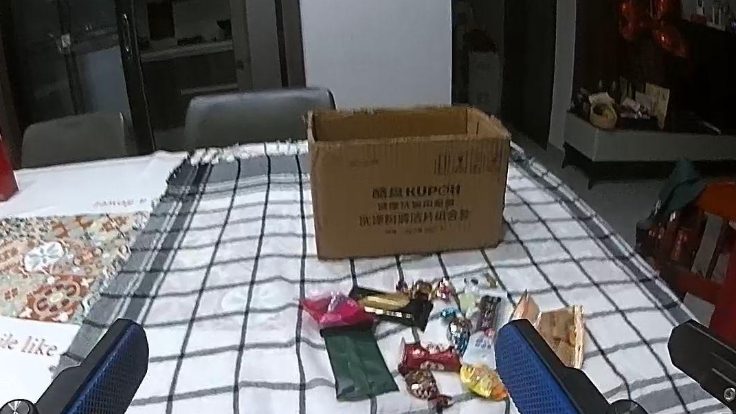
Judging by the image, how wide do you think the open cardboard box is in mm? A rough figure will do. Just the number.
229
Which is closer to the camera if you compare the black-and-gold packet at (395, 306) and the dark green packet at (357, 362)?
dark green packet
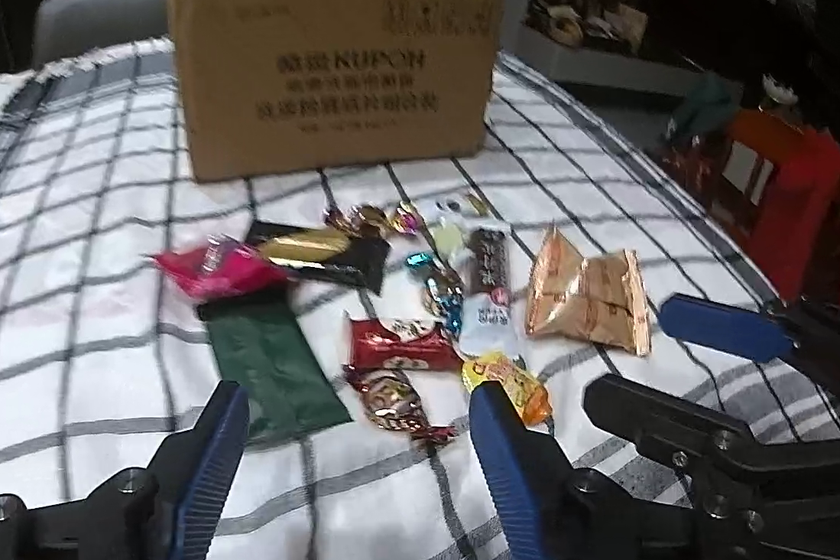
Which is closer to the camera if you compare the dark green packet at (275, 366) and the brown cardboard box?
dark green packet
